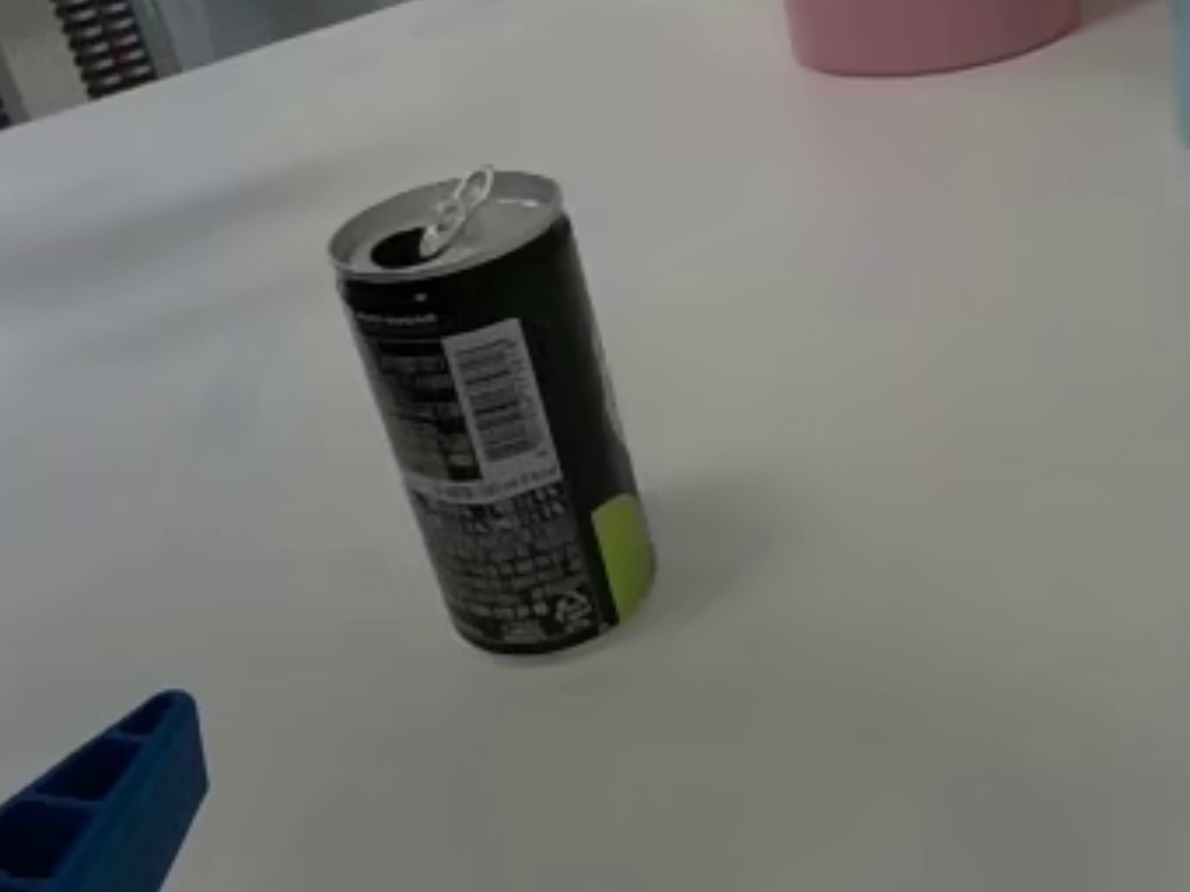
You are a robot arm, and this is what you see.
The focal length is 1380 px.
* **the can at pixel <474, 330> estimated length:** 0.111 metres
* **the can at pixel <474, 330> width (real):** 0.049 metres
